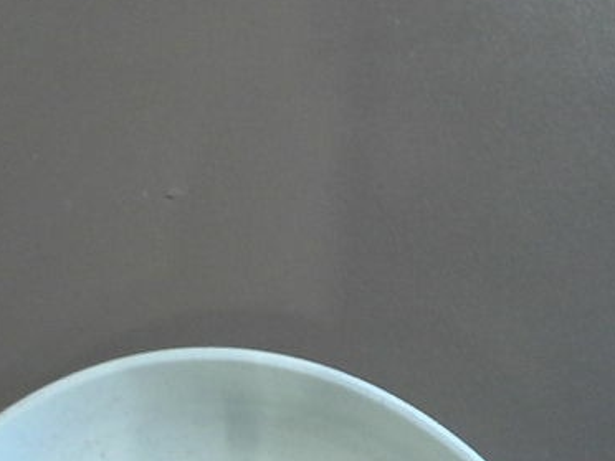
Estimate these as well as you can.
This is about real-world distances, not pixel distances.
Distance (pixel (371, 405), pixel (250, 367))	3 cm
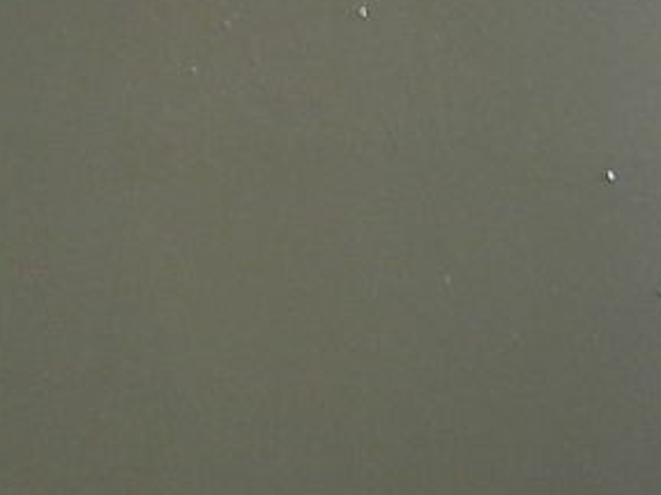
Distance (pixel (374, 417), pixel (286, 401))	3 cm
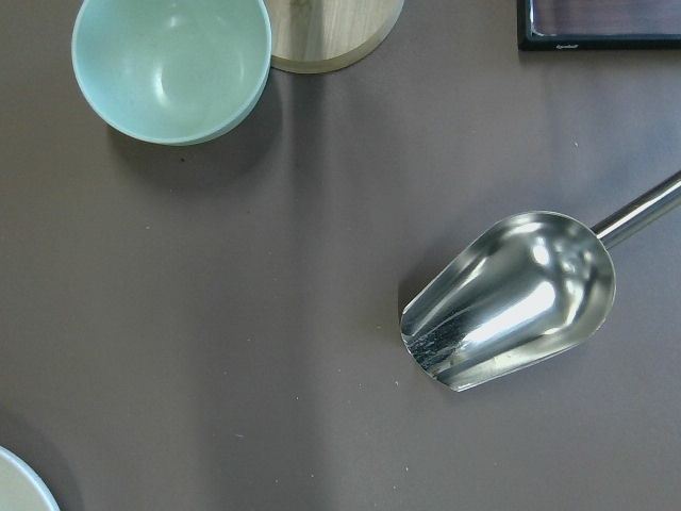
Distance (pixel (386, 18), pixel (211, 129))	16 cm
